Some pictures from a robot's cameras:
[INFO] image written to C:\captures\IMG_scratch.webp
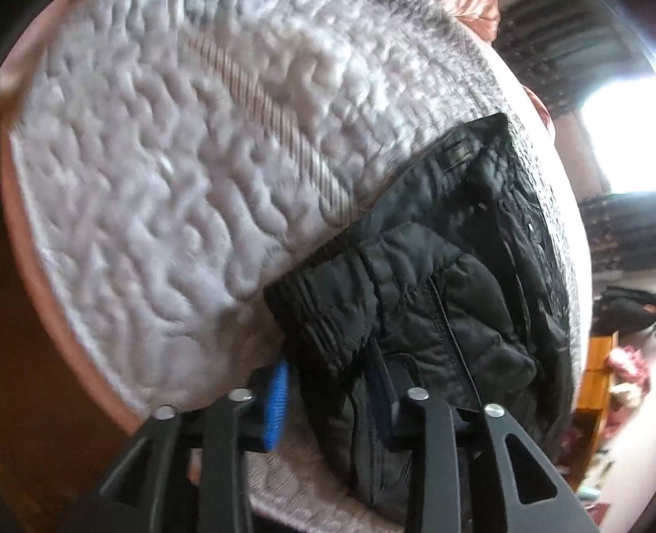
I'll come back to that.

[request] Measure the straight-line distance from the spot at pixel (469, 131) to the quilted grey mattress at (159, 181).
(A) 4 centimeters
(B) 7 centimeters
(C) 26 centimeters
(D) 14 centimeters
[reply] (C) 26 centimeters
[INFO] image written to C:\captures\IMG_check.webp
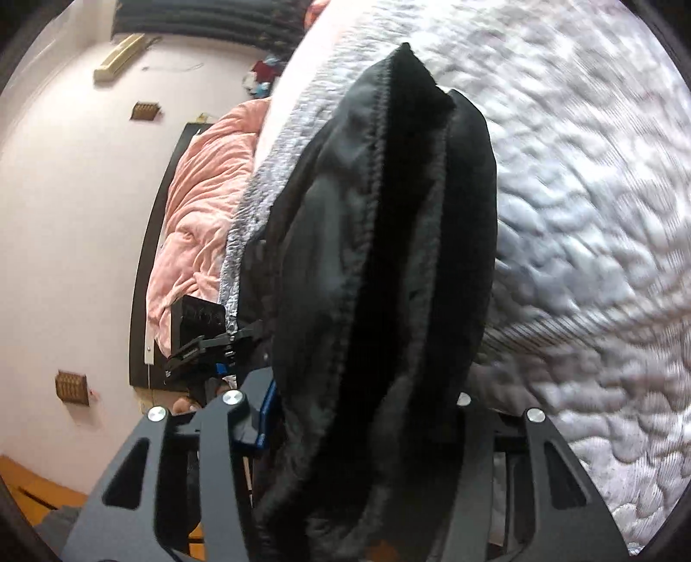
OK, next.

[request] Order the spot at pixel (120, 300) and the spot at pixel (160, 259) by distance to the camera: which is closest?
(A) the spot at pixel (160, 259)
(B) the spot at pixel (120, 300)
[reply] (A) the spot at pixel (160, 259)
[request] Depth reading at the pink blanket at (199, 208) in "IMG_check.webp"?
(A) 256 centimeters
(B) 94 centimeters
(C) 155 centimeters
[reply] (B) 94 centimeters
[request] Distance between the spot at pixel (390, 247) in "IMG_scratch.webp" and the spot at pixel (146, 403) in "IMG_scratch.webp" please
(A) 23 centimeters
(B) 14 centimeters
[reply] (B) 14 centimeters
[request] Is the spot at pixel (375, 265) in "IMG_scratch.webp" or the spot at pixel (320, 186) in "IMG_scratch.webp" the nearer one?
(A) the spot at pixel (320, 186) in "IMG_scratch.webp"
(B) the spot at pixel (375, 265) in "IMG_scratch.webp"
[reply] (B) the spot at pixel (375, 265) in "IMG_scratch.webp"
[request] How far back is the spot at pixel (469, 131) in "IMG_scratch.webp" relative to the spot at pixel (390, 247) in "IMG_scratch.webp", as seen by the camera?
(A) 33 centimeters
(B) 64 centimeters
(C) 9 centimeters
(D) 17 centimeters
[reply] (C) 9 centimeters
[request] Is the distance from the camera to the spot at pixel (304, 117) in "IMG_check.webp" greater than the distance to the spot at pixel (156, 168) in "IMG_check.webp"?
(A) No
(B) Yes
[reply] (A) No
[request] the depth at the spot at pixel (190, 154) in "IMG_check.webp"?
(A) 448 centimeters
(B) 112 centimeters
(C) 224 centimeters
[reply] (B) 112 centimeters
